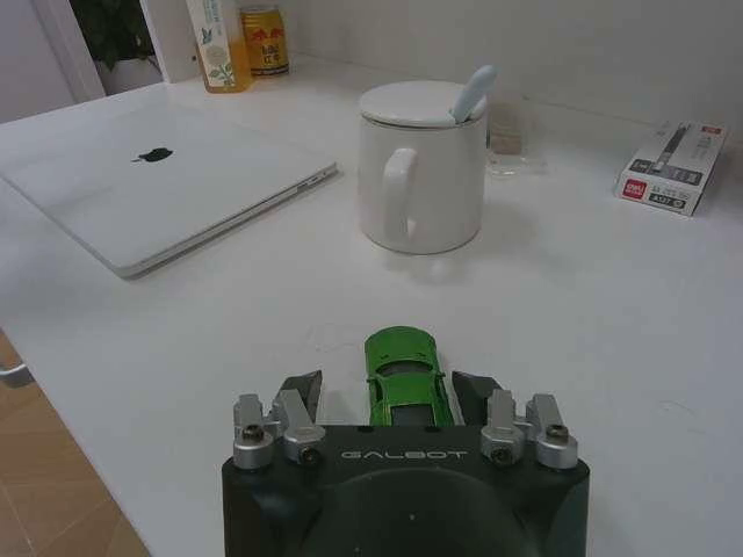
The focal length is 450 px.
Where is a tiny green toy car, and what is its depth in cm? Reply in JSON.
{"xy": [406, 377], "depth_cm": 20.3}
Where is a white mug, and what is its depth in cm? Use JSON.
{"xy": [422, 159], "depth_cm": 26.8}
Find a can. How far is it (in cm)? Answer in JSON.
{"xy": [264, 31], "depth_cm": 61.9}
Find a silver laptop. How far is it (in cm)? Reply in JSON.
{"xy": [143, 185], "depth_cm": 38.9}
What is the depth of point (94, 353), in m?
0.25
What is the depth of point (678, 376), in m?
0.22
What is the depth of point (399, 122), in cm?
25.9
